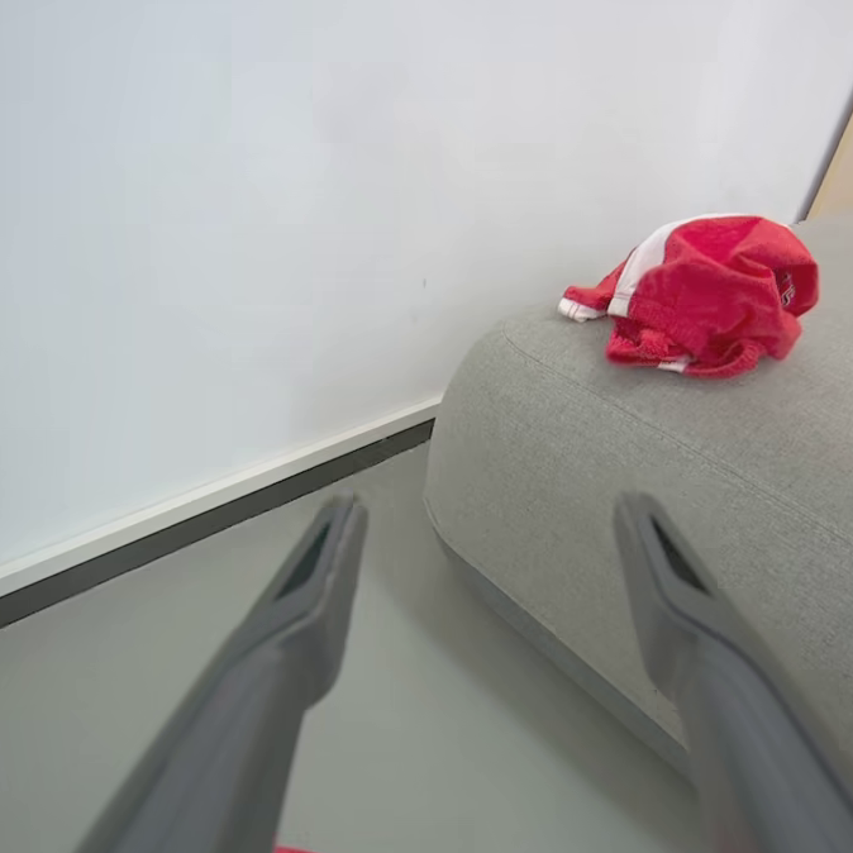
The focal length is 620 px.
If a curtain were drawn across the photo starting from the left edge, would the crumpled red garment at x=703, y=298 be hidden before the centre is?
No
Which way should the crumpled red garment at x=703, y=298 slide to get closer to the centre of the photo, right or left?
Left
